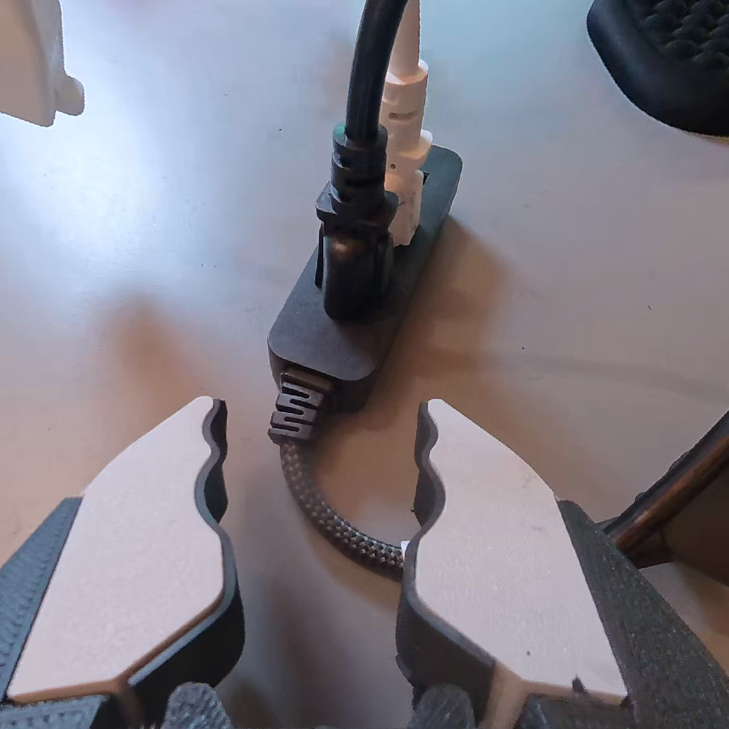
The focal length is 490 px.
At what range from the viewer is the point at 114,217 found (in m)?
0.213

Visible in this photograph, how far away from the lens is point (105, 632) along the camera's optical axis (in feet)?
0.195

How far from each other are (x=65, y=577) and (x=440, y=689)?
0.057 m

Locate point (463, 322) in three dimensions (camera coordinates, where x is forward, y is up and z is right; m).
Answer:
(0.209, 0.015, 0.039)

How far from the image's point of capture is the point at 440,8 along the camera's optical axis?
1.068 ft

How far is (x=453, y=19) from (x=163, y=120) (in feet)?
0.596

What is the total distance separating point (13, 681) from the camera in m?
0.052

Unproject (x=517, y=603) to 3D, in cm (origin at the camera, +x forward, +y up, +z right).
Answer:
(7.0, -3.6, 2.2)

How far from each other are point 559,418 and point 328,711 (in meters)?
0.131

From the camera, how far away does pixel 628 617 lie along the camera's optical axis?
6.9 cm

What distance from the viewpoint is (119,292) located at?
0.194 meters

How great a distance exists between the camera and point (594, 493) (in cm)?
17.6

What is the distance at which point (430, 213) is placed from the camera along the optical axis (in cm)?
20.1

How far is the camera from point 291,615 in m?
0.140

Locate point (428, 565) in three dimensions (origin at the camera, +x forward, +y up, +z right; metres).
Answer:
(0.075, -0.033, 0.010)
